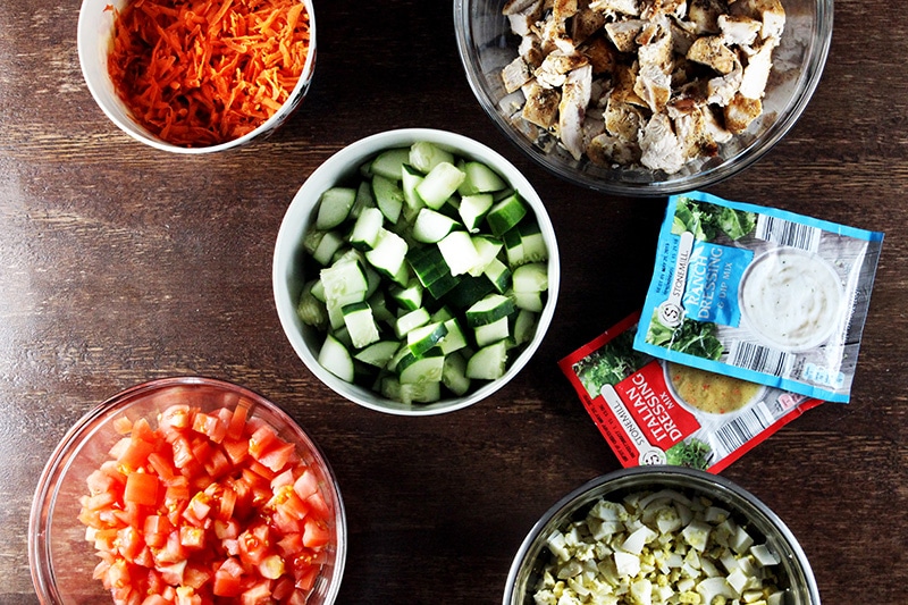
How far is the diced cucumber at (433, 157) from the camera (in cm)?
58.8
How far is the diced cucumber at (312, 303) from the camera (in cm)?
59.3
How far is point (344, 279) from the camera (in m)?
0.580
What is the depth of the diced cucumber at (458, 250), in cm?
57.7
